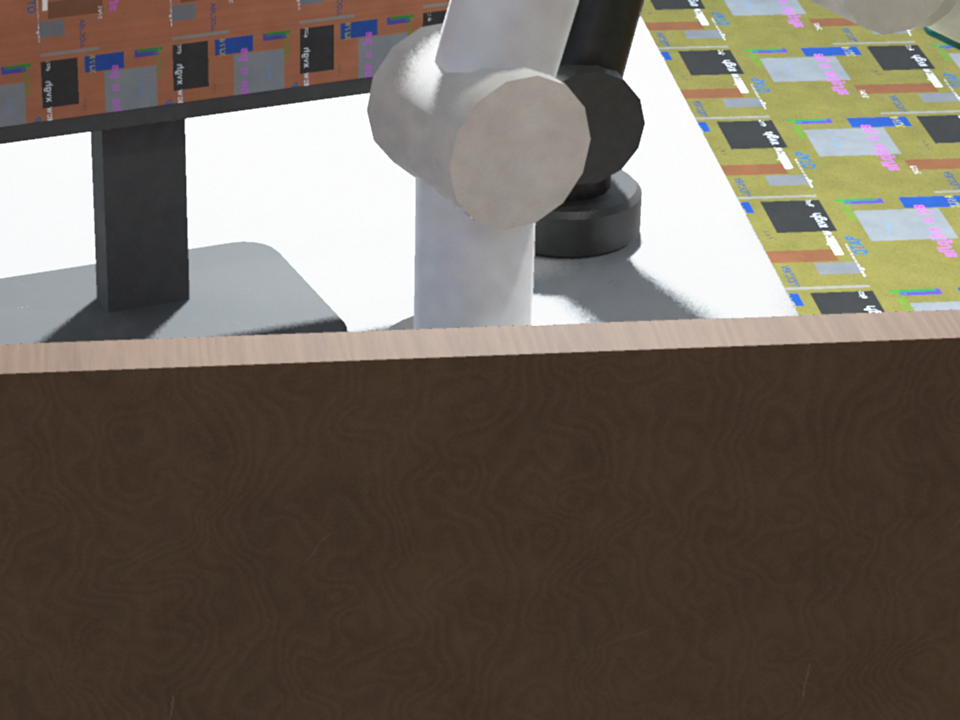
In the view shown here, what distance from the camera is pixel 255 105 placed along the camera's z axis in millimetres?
1879

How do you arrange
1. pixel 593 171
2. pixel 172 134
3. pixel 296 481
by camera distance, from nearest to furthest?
pixel 296 481 < pixel 172 134 < pixel 593 171

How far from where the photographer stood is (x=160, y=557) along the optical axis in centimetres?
90.7

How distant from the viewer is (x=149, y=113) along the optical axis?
6.071 feet

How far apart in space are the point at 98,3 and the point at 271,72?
0.415ft

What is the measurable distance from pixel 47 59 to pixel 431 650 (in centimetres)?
94.8

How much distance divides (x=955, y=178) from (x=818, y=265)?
1.233ft

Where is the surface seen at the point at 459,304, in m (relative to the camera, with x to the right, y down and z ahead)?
(-0.012, -0.033, 1.765)

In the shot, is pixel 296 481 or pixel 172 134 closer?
pixel 296 481

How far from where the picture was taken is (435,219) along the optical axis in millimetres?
1749

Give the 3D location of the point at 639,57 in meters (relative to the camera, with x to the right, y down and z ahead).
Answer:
(0.128, -0.243, 2.384)

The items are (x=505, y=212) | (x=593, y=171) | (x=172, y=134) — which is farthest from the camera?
(x=593, y=171)

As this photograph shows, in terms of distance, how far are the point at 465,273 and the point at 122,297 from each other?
0.27m

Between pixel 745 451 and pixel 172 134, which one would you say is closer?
pixel 745 451

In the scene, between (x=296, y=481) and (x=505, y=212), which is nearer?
(x=296, y=481)

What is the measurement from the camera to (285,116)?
2251mm

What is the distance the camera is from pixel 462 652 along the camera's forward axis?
0.94m

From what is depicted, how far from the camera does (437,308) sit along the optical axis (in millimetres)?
1772

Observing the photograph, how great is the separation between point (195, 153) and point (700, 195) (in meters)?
0.37

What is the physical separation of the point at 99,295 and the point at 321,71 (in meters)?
0.21

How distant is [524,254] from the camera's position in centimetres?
176.7

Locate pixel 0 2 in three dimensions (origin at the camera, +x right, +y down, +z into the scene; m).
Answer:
(-0.287, -0.214, 1.779)

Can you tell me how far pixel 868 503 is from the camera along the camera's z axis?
931 millimetres
